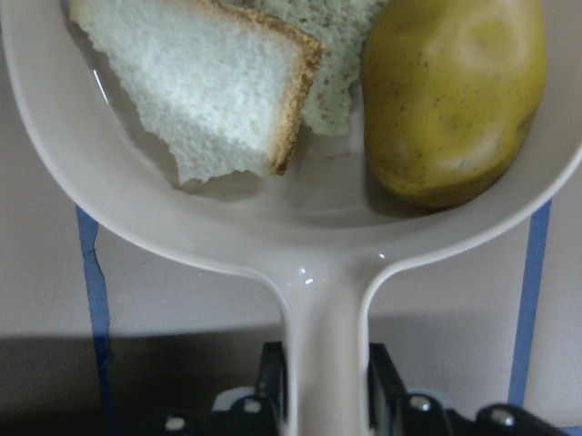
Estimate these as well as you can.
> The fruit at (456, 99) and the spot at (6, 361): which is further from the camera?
spot at (6, 361)
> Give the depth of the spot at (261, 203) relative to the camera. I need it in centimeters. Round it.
20
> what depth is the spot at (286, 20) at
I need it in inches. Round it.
7
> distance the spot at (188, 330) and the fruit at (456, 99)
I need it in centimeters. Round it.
18
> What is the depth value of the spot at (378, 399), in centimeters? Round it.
13
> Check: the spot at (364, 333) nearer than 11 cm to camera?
no
